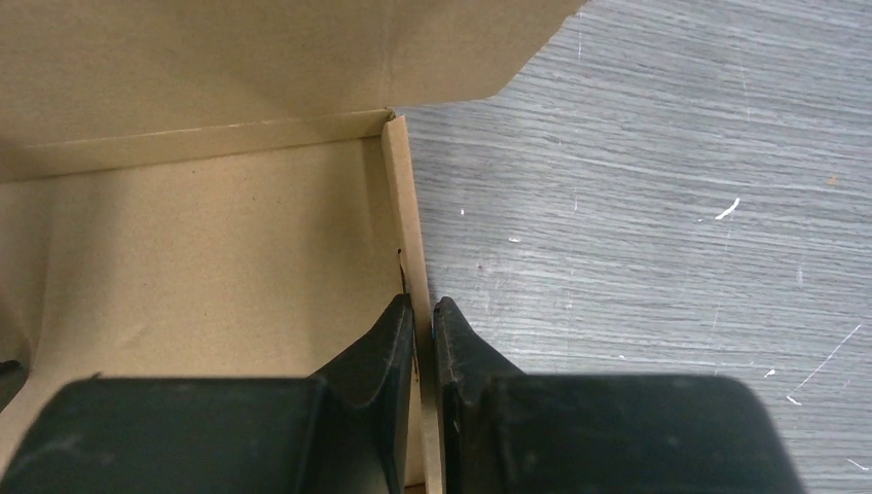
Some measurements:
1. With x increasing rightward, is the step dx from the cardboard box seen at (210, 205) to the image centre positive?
Yes.
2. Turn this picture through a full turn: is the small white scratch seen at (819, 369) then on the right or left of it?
Right.
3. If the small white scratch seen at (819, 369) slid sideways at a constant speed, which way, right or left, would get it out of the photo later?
Left.
